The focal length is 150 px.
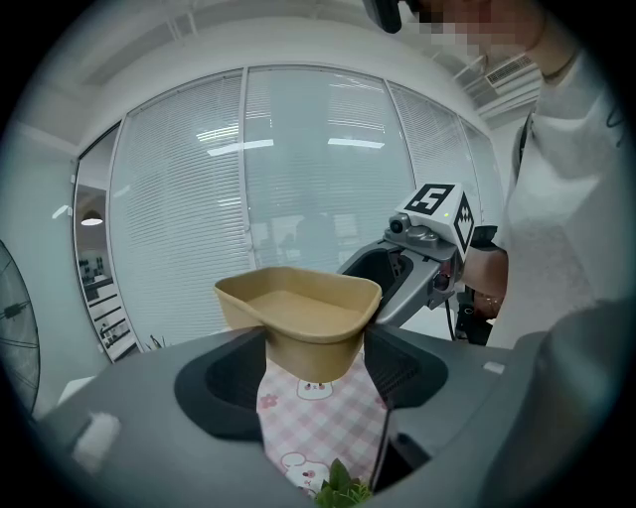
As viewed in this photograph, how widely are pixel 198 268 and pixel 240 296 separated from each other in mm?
798

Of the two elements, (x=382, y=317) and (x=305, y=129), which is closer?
(x=382, y=317)

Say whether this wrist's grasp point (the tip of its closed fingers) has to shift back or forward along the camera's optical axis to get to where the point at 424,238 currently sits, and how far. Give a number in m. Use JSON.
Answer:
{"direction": "forward", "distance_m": 0.039}

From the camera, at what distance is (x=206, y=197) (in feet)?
2.19

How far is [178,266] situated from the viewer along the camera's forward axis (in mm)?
667

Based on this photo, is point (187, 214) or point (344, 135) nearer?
point (187, 214)

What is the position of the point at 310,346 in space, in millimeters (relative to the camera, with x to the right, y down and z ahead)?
(-4, 48, 70)

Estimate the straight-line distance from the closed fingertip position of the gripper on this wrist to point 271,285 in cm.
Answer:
8.2

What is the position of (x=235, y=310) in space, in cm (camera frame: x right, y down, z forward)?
(-6.3, 4.3, 10.3)

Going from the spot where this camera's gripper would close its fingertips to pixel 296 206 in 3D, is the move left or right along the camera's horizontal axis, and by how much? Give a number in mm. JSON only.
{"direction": "left", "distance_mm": 119}

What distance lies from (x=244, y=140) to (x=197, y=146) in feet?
0.98

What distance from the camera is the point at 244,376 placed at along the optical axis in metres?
0.06

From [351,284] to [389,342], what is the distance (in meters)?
0.07

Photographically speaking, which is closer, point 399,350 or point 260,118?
point 399,350

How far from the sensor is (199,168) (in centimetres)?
63.9

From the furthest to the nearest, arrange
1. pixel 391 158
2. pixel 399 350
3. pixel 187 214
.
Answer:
pixel 391 158 → pixel 187 214 → pixel 399 350

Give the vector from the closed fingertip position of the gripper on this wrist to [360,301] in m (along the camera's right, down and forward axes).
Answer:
(0.030, -0.011, 0.018)

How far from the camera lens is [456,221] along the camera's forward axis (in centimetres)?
12.0

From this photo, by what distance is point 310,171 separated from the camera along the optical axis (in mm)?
758

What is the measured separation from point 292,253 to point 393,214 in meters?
0.67

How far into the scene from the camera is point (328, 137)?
29.68 inches

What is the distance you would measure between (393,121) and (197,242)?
1517mm

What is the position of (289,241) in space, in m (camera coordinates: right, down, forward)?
(-0.147, -0.064, 0.777)

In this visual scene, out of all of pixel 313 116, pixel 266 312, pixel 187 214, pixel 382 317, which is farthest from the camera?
pixel 313 116

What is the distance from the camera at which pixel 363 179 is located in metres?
0.82

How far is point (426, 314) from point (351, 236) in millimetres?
544

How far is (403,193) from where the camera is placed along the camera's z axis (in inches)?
34.91
